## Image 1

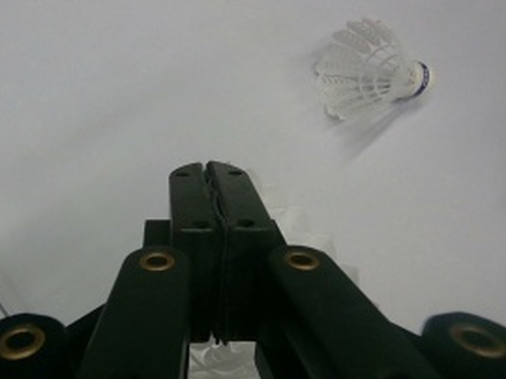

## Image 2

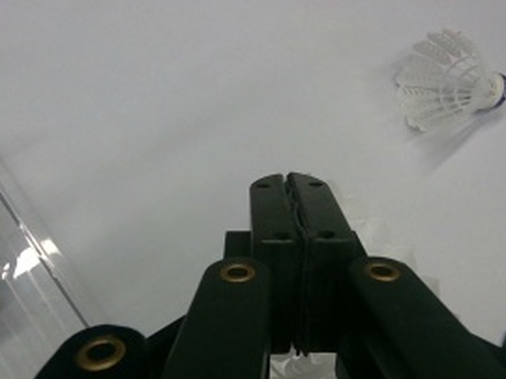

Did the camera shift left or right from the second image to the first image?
right
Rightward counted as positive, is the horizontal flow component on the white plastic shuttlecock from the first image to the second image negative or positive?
positive
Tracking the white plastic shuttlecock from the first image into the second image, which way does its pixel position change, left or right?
right
